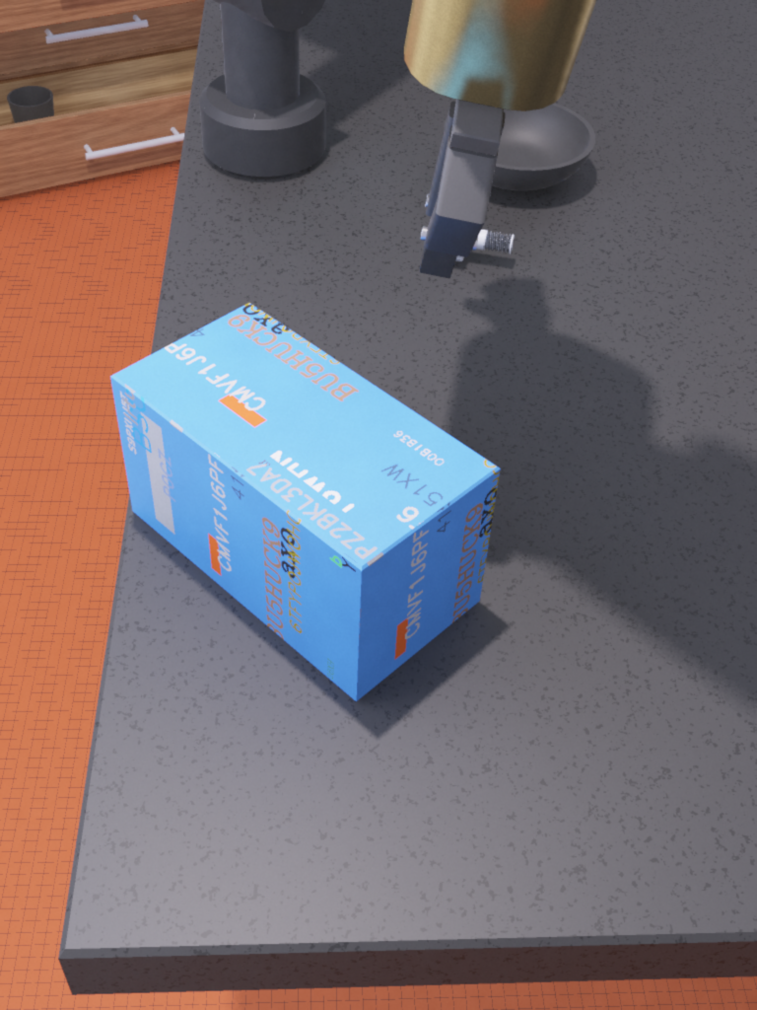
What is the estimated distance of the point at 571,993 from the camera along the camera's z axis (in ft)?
3.328

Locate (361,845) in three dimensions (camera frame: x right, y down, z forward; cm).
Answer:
(-0.5, 10.6, 35.9)

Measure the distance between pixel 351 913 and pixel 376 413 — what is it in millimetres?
161

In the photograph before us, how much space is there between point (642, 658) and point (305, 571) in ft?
0.423

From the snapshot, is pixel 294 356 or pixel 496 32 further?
pixel 294 356

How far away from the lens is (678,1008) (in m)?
1.009

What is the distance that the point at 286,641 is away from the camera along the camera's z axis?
41.2 cm

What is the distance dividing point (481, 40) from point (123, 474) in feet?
3.819

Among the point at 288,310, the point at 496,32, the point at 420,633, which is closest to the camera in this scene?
the point at 496,32

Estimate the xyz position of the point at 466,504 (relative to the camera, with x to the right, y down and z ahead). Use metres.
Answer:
(0.029, 0.000, 0.376)

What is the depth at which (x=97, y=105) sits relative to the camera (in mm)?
2032

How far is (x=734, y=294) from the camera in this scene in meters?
0.574

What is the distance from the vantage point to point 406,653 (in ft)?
1.330

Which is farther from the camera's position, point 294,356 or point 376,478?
point 294,356

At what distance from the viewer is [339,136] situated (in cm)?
67.0

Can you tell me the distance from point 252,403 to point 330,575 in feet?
0.237

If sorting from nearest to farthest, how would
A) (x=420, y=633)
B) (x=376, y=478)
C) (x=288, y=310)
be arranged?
(x=376, y=478) → (x=420, y=633) → (x=288, y=310)

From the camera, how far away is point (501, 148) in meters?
0.659

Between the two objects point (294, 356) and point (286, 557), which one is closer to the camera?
point (286, 557)

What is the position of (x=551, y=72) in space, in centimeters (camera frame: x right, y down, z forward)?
(5.2, -13.0, 34.8)

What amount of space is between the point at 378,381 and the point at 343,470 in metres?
0.148

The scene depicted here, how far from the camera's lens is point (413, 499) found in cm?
36.8

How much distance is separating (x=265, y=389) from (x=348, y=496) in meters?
0.060
